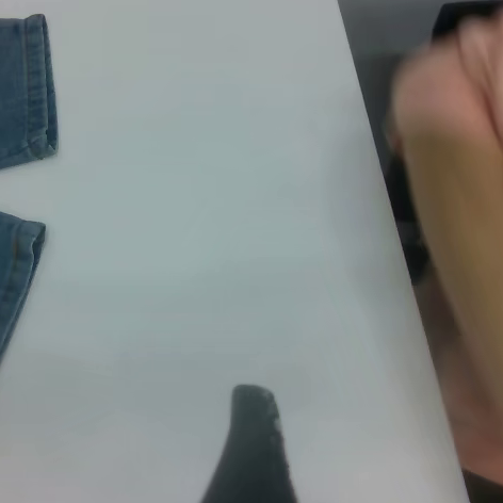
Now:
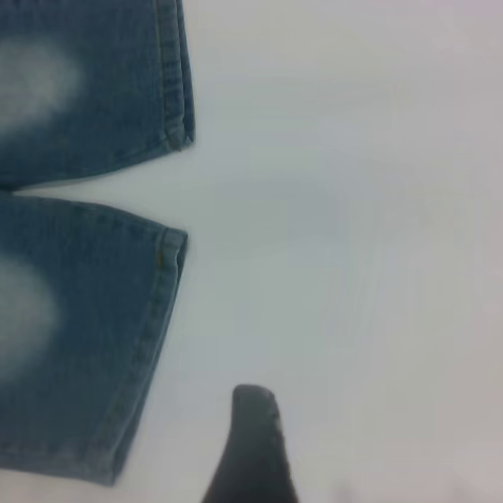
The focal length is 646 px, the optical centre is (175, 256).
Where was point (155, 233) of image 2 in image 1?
[11, 224]
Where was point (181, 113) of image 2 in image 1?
[45, 126]
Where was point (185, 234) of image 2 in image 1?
[43, 226]
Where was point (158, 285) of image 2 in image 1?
[12, 272]
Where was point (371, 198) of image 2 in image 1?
[220, 195]
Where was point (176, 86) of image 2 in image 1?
[40, 106]
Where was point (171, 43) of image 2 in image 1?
[37, 72]
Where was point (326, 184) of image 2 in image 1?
[180, 185]
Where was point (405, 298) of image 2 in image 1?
[253, 277]
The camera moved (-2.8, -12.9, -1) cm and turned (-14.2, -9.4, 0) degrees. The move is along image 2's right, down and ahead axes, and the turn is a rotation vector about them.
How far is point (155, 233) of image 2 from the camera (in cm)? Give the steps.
In image 1: (11, 224)
Lens distortion: small
With the camera's turn undone = (11, 224) rotated by (14.2, 9.4, 0) degrees = (116, 61)
Disparity in y = 61 - 233 = -172 px
Pixels from centre = 61 - 256 = -195 px
Depth = (focal length * move down - pixels from centre * move ahead) / disparity = (646 * (-12.9) - (-195) * (-1)) / (-172) = (-8333.4 - 195) / (-172) = -8528.4 / (-172) = 49.6 cm
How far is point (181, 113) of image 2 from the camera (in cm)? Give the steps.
In image 1: (45, 126)
Lens distortion: small
With the camera's turn undone = (45, 126) rotated by (14.2, 9.4, 0) degrees = (147, -49)
Disparity in y = -49 - 113 = -162 px
Pixels from centre = -49 - 256 = -305 px
Depth = (focal length * move down - pixels from centre * move ahead) / disparity = (646 * (-12.9) - (-305) * (-1)) / (-162) = (-8333.4 - 305) / (-162) = -8638.4 / (-162) = 53.3 cm
